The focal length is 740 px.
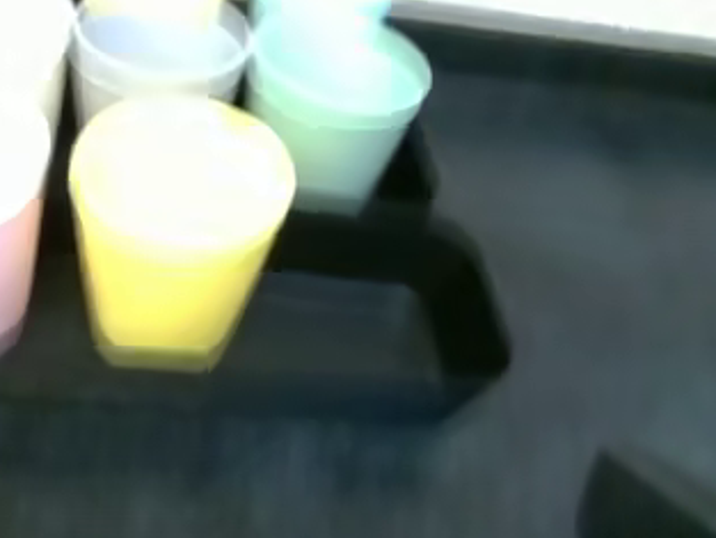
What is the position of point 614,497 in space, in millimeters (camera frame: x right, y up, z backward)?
(28, -26, -92)

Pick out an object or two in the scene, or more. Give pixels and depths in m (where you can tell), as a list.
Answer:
- black plastic tray [449, 301]: 0.333 m
- yellow cup [174, 223]

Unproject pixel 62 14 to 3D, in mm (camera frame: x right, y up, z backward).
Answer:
(-126, 110, -299)

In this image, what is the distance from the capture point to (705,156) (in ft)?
1.759

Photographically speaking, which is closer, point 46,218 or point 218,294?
point 218,294

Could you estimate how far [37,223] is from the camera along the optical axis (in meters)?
0.235

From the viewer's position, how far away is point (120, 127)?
0.824 ft

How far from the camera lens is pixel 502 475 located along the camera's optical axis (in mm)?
306

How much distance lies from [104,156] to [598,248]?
0.914 ft

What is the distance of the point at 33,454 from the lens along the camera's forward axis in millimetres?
249

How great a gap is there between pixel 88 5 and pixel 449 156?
0.226m

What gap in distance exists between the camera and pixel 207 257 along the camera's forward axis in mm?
219

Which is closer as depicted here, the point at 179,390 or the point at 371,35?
the point at 179,390

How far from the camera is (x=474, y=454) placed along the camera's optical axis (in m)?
0.309

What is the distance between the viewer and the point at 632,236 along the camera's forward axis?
1.452 feet

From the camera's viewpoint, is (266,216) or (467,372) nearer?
(266,216)

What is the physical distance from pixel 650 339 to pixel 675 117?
24.2cm

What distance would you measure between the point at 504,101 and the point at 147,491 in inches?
14.34
